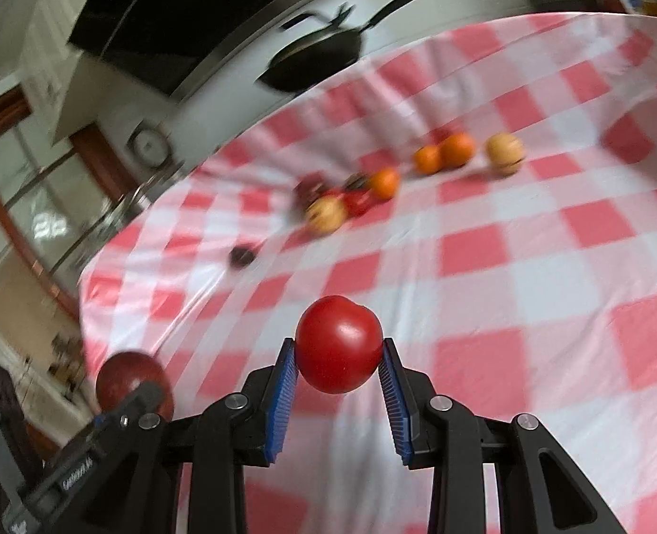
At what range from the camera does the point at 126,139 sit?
1213 mm

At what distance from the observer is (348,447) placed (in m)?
0.14

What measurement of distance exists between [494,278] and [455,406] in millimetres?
138

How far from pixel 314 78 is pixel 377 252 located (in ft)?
1.76

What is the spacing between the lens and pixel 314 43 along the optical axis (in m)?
0.50

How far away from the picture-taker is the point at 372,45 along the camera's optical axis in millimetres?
738

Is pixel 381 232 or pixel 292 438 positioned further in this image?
pixel 381 232

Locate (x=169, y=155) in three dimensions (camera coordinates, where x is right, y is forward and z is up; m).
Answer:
(-0.727, 1.127, 0.512)

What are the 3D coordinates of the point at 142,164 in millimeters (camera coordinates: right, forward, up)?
(-926, 1174, 513)

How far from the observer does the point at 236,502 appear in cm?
4.2

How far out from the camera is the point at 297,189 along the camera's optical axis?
1.402ft

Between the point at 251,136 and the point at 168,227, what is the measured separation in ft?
0.67

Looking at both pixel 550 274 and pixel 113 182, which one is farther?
pixel 113 182

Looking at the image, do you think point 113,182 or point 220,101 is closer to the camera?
point 220,101

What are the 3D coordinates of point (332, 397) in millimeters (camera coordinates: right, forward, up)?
(2, 177, -84)

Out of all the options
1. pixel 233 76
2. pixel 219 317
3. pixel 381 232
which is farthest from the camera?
pixel 233 76

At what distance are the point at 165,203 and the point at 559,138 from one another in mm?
612

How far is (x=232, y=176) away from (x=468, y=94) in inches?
16.08

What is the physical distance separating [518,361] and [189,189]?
56.0 cm

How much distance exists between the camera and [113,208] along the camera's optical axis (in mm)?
1397

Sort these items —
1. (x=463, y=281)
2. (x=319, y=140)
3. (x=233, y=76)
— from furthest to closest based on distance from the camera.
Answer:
(x=233, y=76), (x=319, y=140), (x=463, y=281)

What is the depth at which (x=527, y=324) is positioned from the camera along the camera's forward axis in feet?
0.46

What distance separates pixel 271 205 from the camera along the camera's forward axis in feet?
1.61
